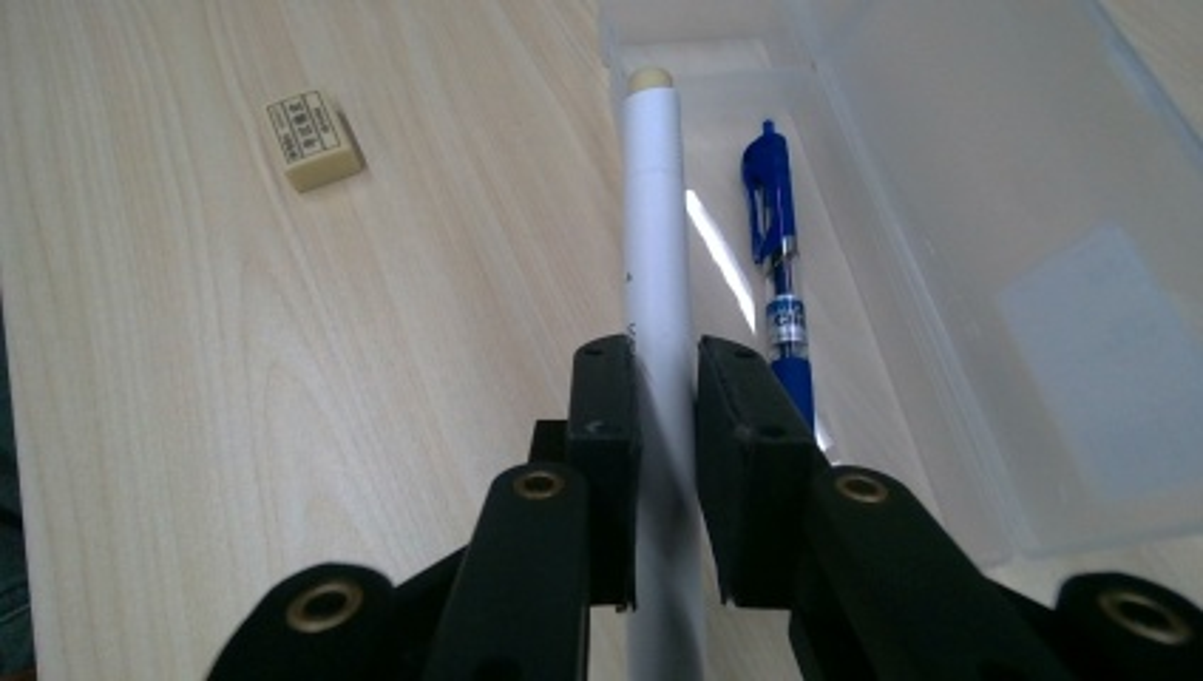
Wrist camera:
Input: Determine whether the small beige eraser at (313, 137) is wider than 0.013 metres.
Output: yes
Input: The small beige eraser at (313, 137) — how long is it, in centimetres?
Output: about 3.4 centimetres
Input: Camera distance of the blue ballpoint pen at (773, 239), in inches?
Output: about 7.8 inches
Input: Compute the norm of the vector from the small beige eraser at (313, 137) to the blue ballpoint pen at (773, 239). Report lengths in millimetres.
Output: about 154 millimetres
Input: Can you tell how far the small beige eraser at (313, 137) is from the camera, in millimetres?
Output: about 202 millimetres
